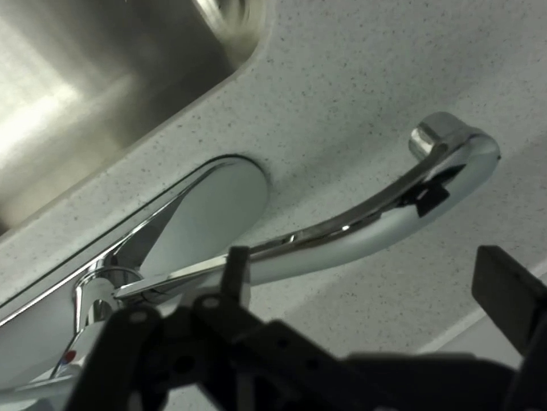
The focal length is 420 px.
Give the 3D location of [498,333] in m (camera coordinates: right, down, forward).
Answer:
(0.163, 0.093, 0.300)

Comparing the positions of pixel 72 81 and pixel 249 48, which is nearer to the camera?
pixel 249 48

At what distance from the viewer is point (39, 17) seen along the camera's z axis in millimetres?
327

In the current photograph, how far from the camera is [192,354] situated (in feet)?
0.376

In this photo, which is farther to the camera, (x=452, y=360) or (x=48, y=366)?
(x=48, y=366)

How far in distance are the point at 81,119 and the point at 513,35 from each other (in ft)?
1.137

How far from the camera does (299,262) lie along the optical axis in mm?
185

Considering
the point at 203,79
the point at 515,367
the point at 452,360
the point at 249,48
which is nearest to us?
the point at 452,360

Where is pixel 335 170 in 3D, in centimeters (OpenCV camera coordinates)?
(4.6, -2.6, 30.8)

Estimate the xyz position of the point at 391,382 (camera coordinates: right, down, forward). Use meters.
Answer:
(0.025, 0.037, 0.087)

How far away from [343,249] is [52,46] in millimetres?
300

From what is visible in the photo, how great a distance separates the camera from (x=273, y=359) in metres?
0.087

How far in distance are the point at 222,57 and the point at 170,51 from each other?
0.044 meters

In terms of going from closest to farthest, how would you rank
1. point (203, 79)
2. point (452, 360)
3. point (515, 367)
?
point (452, 360) → point (515, 367) → point (203, 79)

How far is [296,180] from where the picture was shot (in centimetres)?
30.0

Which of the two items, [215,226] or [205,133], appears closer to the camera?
[205,133]

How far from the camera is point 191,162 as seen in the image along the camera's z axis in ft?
0.869

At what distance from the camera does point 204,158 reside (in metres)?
0.267

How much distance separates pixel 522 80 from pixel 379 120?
0.130m

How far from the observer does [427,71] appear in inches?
11.48

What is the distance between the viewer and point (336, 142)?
29.6 cm

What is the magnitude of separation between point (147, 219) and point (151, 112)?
0.410 ft

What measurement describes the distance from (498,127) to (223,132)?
9.23 inches
